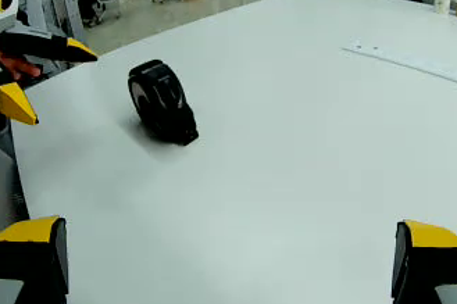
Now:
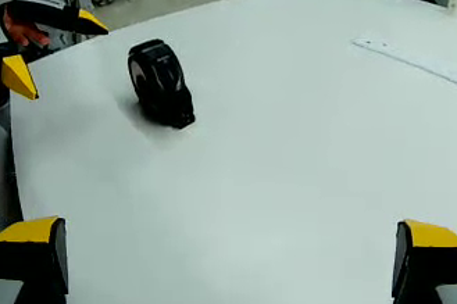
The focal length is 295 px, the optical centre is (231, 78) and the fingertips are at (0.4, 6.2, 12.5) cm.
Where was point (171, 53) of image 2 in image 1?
[171, 72]
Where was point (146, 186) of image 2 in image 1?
[151, 202]
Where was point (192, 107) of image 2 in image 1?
[195, 123]
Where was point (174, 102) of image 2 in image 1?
[177, 119]
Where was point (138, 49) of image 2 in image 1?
[138, 70]
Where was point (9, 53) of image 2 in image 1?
[4, 81]
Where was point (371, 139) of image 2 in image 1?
[369, 141]
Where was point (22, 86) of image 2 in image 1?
[21, 112]
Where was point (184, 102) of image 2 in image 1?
[186, 119]
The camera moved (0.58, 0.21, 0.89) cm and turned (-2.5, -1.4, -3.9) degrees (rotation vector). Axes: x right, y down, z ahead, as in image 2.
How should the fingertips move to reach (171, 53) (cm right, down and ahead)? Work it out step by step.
In image 1: (171, 72)
Lens distortion: small
Without the rotation = (171, 72) rotated by (2.5, 1.4, 3.9) degrees = (179, 55)
Parallax in x = 179 - 171 = 8 px, too small to triangulate
Estimated depth ≈ 32.9 cm
Right of the camera = (x - centre x) * depth / focal length = (171 - 231) * 32.9 / 295 = -6.7 cm
Down from the camera = (y - centre y) * depth / focal length = (53 - 78) * 32.9 / 295 = -2.8 cm
Offset = (right, down, depth) - fingertips = (-6.7, -2.8, 32.9) - (0.4, 6.2, 12.5) = (-7.1, -9.0, 20.4) cm
Between the fingers? no
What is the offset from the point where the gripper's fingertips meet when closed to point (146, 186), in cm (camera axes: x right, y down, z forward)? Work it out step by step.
In image 1: (151, 202)
Lens distortion: too large to triangulate
Estimated depth ≈ 24.6 cm
Right of the camera ≈ -7.7 cm
Down from the camera ≈ 9.8 cm
Offset = (right, down, depth) - fingertips = (-7.7, 9.8, 24.6) - (0.4, 6.2, 12.5) = (-8.1, 3.6, 12.1) cm
Between the fingers? no
